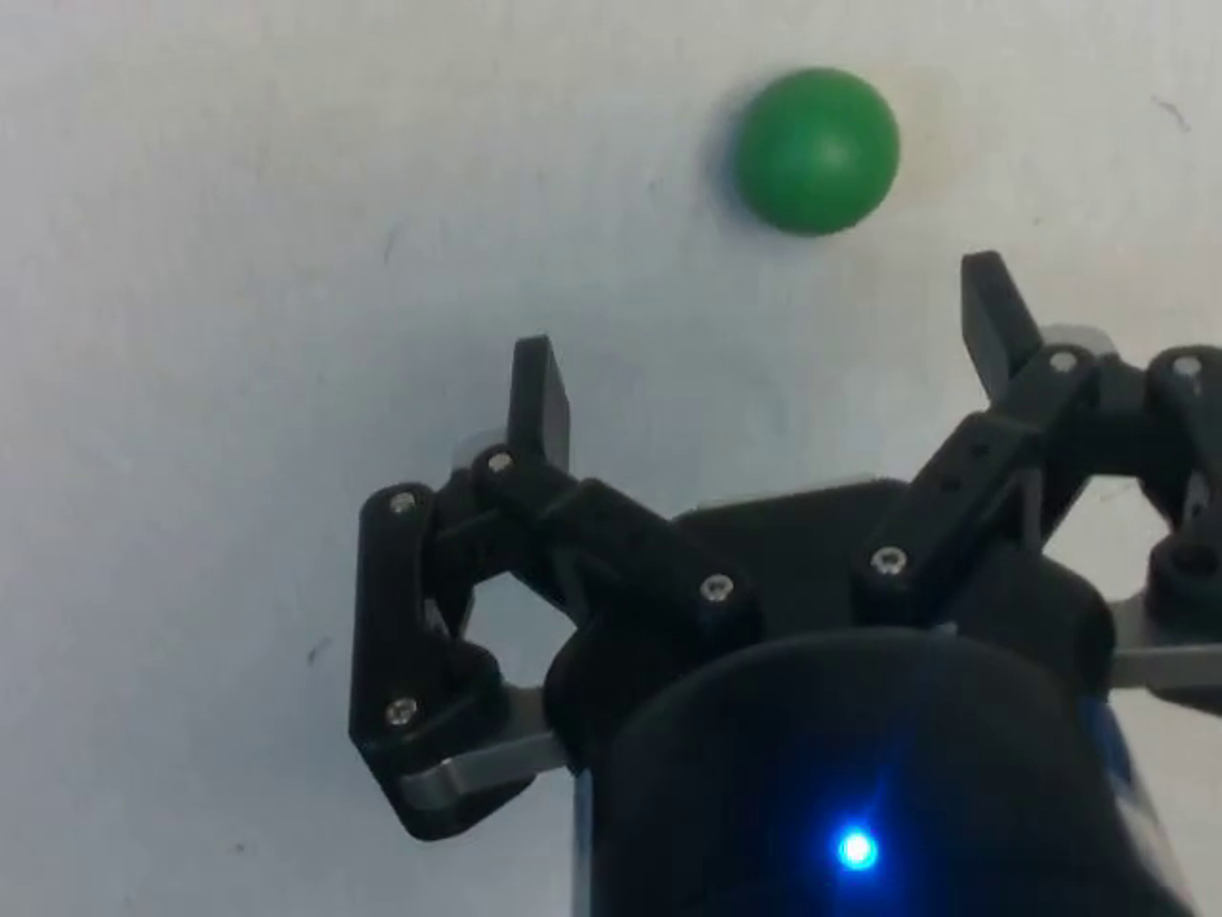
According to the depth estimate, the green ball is 29.6 centimeters from the camera.
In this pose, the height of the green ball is 4.1 centimeters.
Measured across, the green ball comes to 4.2 centimeters.
